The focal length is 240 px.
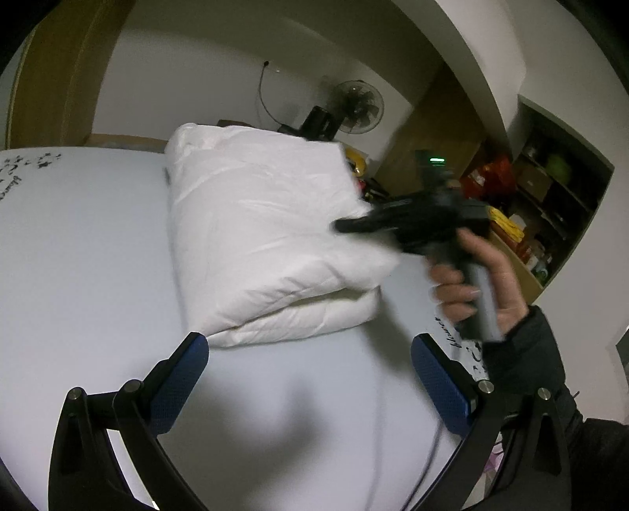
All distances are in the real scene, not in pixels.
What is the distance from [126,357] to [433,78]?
2996mm

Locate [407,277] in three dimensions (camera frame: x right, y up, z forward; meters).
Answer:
(0.249, -0.037, 0.590)

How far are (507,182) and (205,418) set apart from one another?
1988 mm

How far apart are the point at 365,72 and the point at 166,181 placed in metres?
2.02

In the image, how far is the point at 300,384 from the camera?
23.3cm

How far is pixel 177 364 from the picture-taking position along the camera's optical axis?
0.08 metres

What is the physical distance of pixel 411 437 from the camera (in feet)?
0.75

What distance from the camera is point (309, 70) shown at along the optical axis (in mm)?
1420

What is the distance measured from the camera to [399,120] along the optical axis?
6.769 ft

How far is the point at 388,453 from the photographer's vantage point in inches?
7.89

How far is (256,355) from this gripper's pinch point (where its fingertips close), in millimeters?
134

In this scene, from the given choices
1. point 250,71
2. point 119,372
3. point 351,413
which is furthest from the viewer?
point 250,71

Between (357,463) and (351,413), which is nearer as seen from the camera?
(357,463)

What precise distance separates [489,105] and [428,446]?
179.4 centimetres

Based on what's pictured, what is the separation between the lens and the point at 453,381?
0.07 m

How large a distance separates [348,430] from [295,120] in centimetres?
199.8

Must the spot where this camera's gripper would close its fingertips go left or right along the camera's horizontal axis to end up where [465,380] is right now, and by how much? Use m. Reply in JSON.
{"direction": "right", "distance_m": 0.057}

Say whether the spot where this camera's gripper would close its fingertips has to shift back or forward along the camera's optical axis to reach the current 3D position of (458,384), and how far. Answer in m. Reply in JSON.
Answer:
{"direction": "back", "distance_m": 0.064}

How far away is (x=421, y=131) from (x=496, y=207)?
3.436 feet

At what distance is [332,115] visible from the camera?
146.7cm

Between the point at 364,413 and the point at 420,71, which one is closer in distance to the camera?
the point at 364,413

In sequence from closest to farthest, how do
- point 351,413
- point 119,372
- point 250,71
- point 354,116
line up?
point 119,372
point 351,413
point 250,71
point 354,116

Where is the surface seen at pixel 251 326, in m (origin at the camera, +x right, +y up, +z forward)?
(-0.054, -0.058, 0.210)

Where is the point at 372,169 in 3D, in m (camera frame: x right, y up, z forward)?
(0.653, 0.991, 2.394)

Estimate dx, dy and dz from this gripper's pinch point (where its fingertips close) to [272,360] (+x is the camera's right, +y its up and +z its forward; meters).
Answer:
(-0.040, -0.068, 0.110)

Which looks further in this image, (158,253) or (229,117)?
(229,117)

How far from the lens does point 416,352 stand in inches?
4.04
